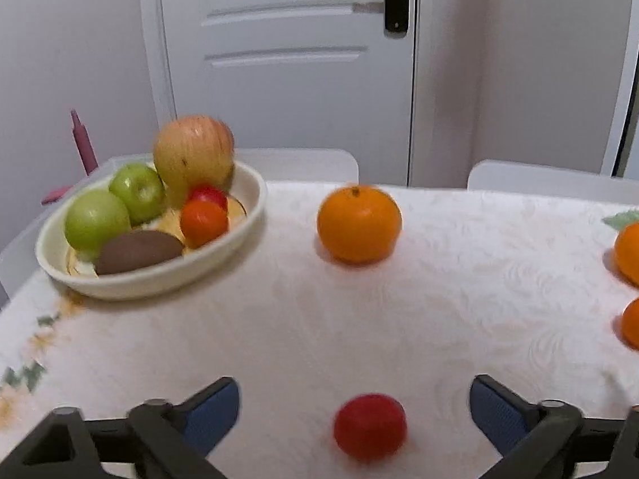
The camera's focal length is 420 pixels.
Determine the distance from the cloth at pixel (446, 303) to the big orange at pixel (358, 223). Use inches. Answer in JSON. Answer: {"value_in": 3.1}
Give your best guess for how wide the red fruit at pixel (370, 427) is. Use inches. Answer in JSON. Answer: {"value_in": 1.3}
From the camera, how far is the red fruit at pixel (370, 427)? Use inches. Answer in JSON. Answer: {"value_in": 6.9}
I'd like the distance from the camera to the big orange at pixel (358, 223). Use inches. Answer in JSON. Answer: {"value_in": 11.1}
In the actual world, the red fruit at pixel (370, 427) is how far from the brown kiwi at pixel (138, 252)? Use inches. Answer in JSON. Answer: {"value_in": 7.4}
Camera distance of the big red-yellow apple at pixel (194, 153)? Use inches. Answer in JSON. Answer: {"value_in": 12.3}
